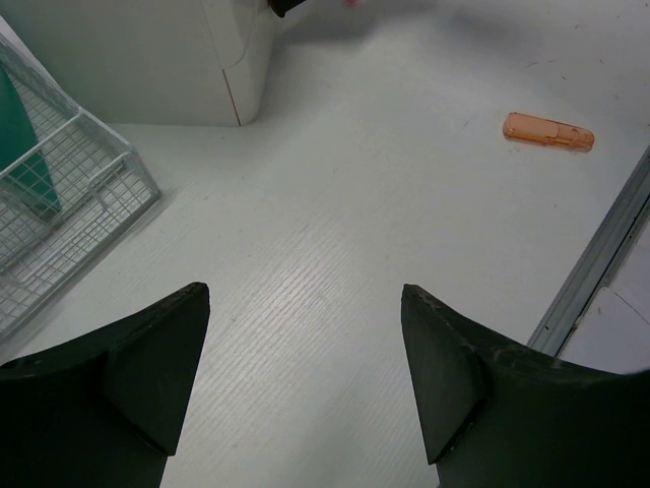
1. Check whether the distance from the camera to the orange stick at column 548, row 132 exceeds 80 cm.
No
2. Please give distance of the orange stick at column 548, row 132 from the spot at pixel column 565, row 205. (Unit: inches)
3.0 in or so.
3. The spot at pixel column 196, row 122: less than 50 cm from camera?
Yes
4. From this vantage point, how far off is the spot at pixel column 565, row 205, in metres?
About 0.370 m from the camera.
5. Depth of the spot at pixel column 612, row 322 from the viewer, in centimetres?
Estimated at 32.3 cm.
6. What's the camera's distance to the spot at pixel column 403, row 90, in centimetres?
The camera is 42.7 cm from the spot at pixel column 403, row 90.
